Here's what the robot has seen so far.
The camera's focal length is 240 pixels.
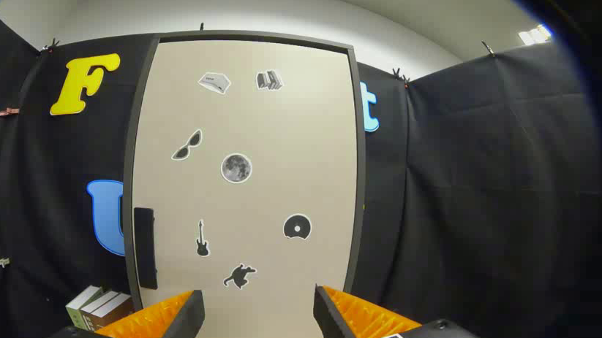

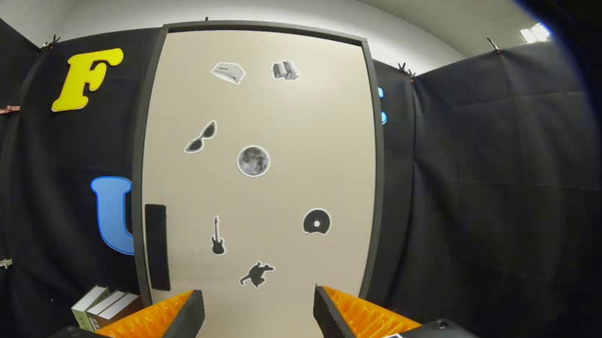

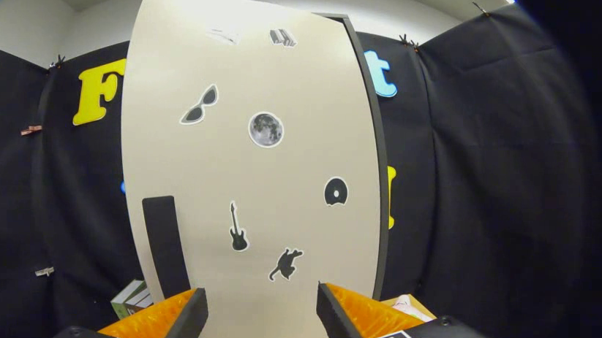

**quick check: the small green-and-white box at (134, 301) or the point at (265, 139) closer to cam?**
The point at (265, 139).

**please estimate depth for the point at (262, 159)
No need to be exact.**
29 centimetres.

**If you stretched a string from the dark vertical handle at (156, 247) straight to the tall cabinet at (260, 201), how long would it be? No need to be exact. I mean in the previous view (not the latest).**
17 centimetres.

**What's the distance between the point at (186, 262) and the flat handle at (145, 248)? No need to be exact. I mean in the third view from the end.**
7 centimetres.

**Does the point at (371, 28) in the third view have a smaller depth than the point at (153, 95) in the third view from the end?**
Nope.

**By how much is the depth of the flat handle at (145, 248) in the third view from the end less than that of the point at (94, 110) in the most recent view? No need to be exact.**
36 centimetres.

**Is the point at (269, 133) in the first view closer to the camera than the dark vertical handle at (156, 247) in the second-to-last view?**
Nope.

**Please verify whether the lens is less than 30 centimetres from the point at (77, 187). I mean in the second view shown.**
Nope.

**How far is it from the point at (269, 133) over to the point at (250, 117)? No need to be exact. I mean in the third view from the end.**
4 centimetres.

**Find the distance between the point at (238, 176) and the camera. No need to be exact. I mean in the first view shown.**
35 centimetres.

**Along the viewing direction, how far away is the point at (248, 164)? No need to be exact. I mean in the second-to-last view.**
33 centimetres.

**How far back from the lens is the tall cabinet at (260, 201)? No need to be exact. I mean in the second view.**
33 centimetres.

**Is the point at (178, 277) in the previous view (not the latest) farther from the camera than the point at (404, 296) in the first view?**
Nope.

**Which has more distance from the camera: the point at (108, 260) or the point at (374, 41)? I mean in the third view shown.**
The point at (374, 41).

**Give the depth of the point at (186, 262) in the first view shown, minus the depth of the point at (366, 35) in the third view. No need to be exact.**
-70 centimetres.

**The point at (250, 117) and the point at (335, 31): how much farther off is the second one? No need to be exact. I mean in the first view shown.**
88 centimetres.

